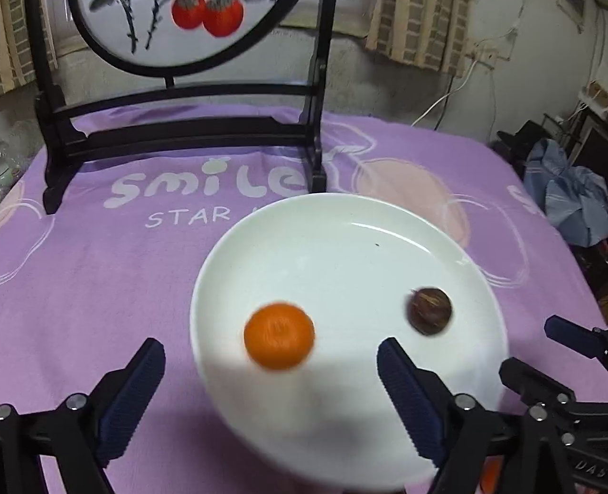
Estimate the camera's range to the glossy white plate located at (335, 256). No need to be exact. Tell me briefly. Estimated at 0.27 metres.
What's the depth of pixel (127, 94) in this frame? No need to be exact. Answer in a sentence. I'd estimate 0.26 metres.
Measure how much further back pixel (173, 159) is relative to pixel (200, 400). No need to be exact. Tell me briefly. 0.17 metres more distance.
Distance between the glossy white plate located at (335, 256) and pixel (200, 400) please
No need to be exact. Tell me briefly. Best guess: 0.17 metres.
